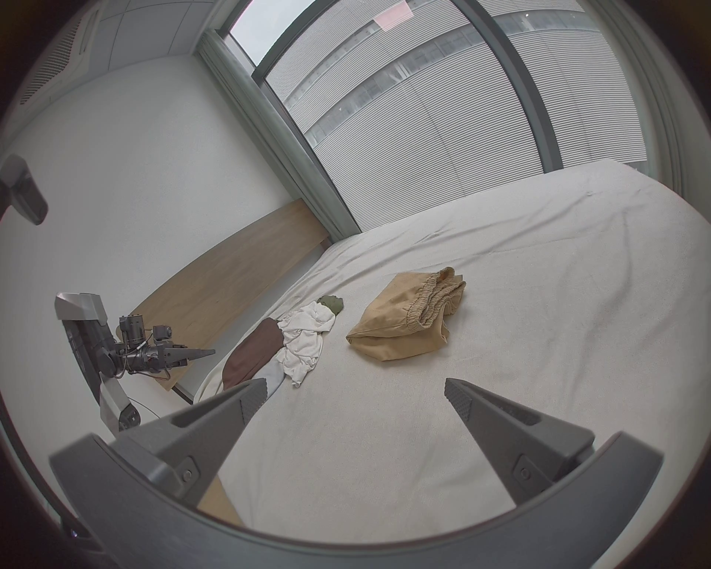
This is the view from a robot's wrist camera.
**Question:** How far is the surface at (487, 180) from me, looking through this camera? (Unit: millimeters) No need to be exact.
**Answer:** Approximately 896 millimeters.

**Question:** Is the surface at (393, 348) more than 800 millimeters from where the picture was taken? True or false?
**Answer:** False.

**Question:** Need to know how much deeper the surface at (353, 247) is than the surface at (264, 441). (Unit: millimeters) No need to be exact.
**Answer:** Approximately 855 millimeters.

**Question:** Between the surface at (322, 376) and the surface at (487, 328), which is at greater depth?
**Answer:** The surface at (322, 376).

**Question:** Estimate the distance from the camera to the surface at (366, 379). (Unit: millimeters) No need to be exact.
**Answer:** Approximately 356 millimeters.

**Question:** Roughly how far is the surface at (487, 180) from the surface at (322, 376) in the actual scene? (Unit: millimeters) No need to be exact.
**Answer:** Approximately 1271 millimeters.

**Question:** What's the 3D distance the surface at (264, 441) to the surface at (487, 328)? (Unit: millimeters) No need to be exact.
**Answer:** Approximately 512 millimeters.

